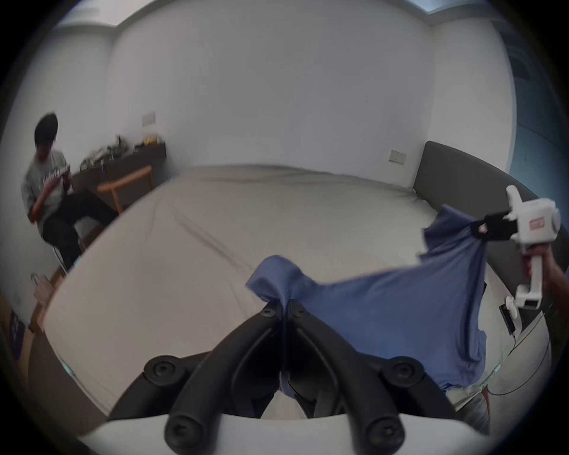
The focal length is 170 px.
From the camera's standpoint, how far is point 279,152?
119.0 cm

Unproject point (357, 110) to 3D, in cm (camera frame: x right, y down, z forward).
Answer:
(54.3, -87.8, 97.6)

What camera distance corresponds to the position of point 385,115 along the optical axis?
38.10 inches

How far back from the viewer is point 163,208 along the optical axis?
2.081ft

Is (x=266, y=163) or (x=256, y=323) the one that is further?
(x=266, y=163)

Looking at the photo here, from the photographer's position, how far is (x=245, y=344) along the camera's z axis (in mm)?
62

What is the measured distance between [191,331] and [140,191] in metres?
1.136

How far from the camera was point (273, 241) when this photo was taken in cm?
51.6

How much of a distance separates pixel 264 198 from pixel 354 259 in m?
0.487

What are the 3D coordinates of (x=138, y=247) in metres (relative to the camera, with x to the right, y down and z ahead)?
(-0.492, 0.064, 0.424)

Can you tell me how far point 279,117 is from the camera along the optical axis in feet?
3.416

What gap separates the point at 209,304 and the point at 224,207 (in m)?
0.445

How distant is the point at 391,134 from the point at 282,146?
892 millimetres

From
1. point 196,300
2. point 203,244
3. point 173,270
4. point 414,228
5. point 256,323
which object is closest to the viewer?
point 256,323

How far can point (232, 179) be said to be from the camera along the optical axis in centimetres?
97.0

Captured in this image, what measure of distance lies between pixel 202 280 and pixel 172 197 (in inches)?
23.35

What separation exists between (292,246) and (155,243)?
45.5cm

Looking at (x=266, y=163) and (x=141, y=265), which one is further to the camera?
(x=266, y=163)

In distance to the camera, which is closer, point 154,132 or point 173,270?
point 173,270

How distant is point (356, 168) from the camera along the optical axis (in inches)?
48.60

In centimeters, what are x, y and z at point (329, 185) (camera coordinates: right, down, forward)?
(28.0, -26.7, 100.5)

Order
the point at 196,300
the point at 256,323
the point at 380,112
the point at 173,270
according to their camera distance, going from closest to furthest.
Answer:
the point at 256,323 < the point at 196,300 < the point at 173,270 < the point at 380,112

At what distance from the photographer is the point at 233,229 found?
551 mm
